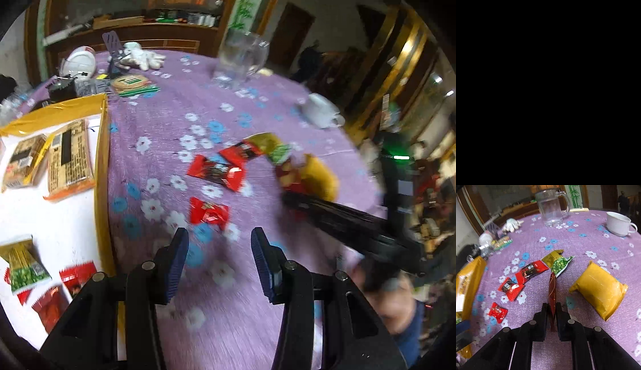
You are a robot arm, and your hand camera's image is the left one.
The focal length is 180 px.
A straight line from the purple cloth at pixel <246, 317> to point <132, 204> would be 5.9 in long.
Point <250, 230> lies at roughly 7.1 in from the camera.
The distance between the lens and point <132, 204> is 5.9 in.
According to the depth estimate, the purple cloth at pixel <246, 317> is 5.0 in from the camera.
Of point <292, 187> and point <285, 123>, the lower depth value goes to point <292, 187>.
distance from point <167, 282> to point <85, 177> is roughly 5.4 in
